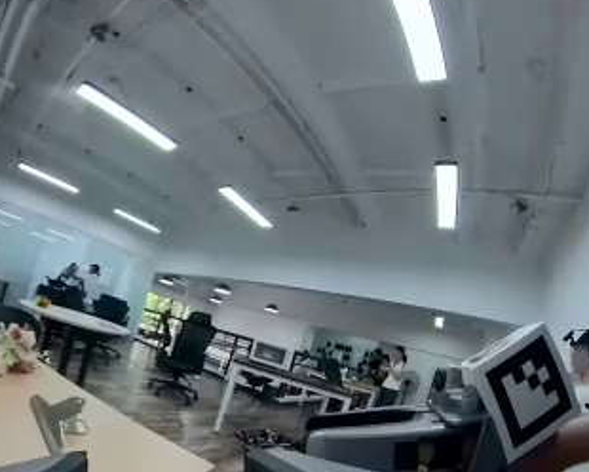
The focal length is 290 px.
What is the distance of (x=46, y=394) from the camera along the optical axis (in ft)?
1.093

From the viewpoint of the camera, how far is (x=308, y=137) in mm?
3612

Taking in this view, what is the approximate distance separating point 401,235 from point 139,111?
15.276 feet

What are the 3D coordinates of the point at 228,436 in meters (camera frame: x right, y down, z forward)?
(-0.497, 1.915, 2.318)

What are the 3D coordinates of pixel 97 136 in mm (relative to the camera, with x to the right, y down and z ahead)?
(-3182, -1958, 4266)

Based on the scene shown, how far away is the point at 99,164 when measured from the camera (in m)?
4.942

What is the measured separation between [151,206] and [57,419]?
19.558 ft

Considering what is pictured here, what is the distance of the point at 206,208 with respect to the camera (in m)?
6.080

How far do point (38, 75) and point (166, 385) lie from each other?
4.755 meters

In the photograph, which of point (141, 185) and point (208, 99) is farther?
point (141, 185)

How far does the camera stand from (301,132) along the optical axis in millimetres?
3598

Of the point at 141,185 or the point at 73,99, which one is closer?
the point at 73,99

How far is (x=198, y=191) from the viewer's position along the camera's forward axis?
5770 mm

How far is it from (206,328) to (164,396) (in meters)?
1.048

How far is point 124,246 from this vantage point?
4.942 metres

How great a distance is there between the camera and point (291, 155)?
4.392 m

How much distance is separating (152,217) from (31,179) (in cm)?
262.5

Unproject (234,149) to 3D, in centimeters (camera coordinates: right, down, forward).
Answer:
(-84.1, -134.0, 446.6)

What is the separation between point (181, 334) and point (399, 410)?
12.173ft

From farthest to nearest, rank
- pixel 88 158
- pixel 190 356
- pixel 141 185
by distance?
pixel 141 185 > pixel 88 158 > pixel 190 356

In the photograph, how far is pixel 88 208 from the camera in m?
4.673

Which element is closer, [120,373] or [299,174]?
[120,373]

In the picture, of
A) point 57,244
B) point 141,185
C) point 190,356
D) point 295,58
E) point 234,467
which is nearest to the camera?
point 234,467
